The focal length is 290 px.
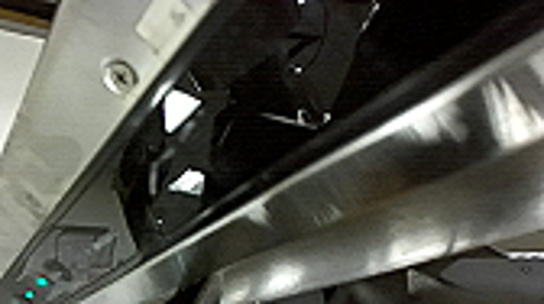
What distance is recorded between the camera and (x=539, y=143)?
79 millimetres

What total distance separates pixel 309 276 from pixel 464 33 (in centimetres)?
11.8

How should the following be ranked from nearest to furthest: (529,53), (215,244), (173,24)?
(529,53) < (173,24) < (215,244)

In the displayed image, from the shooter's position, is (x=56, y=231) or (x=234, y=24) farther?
(x=56, y=231)

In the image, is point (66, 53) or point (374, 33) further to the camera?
point (66, 53)

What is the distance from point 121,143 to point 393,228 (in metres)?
0.116

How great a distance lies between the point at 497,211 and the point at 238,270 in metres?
0.114

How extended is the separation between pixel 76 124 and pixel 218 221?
3.06 inches

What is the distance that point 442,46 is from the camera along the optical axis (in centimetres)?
7.3

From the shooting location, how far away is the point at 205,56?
9.3 centimetres

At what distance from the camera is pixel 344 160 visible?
0.093 meters

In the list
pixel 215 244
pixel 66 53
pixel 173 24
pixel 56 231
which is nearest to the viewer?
pixel 173 24

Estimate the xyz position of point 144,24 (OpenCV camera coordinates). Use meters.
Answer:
(-0.040, -0.040, 0.091)

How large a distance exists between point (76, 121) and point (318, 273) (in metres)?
0.131

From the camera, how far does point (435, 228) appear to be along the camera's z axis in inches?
4.13

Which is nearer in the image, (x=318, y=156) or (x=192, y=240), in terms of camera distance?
(x=318, y=156)

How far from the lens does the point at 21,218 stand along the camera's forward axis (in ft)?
0.696

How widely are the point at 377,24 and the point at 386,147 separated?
34 millimetres

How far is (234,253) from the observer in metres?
0.140

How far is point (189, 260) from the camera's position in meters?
0.155

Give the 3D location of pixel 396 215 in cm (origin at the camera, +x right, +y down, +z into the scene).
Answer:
(4.4, 2.2, 10.3)

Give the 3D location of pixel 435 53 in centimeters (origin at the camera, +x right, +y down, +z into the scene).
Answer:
(4.2, -2.5, 7.4)

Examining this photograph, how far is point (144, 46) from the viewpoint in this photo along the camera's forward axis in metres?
0.096
